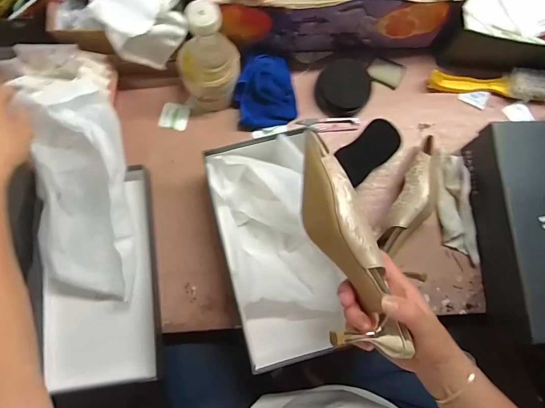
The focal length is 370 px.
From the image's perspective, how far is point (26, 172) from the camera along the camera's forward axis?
519mm

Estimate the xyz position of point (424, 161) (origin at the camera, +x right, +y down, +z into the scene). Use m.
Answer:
(0.224, -0.064, 0.543)

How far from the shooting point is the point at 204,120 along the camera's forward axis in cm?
60.7

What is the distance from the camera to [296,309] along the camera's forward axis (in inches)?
21.20

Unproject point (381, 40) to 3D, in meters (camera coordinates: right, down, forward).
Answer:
(0.179, -0.271, 0.599)

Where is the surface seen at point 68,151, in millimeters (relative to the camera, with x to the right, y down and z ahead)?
(-271, -71, 490)

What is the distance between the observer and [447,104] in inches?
24.49

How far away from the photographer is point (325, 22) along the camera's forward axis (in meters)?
0.54

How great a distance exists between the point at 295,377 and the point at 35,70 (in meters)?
0.60

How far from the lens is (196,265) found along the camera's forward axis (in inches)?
22.30

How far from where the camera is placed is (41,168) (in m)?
0.49

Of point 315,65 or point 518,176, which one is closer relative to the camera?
point 518,176

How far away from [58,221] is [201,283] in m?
0.22

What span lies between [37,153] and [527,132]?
0.67 m

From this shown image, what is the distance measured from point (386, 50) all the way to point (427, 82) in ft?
0.29

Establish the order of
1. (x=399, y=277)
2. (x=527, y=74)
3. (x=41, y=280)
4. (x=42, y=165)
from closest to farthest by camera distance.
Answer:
(x=399, y=277)
(x=42, y=165)
(x=41, y=280)
(x=527, y=74)

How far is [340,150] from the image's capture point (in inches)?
23.62

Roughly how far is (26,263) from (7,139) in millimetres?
218

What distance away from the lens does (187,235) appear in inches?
22.67

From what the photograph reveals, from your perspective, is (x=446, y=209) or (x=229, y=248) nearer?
(x=229, y=248)

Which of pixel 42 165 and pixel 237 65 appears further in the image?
pixel 237 65

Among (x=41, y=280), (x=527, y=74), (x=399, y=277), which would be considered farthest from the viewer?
(x=527, y=74)

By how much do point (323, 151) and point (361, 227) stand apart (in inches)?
3.85
